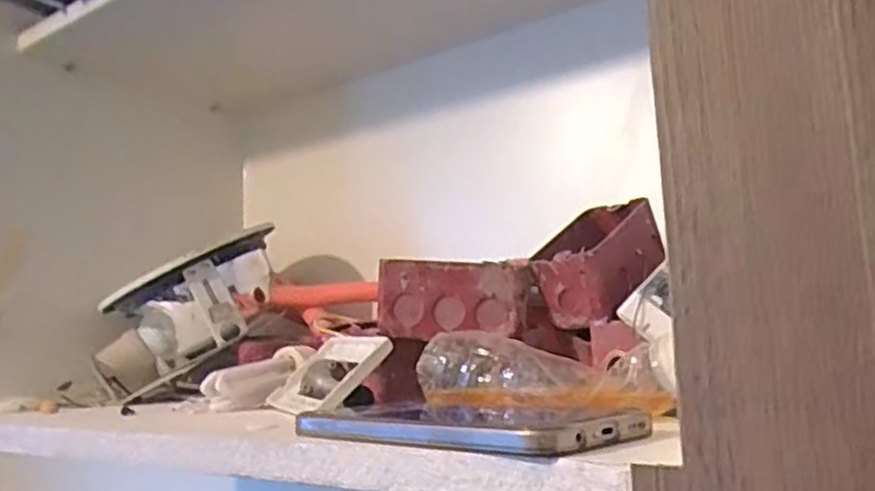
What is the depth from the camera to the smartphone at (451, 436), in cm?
34.2
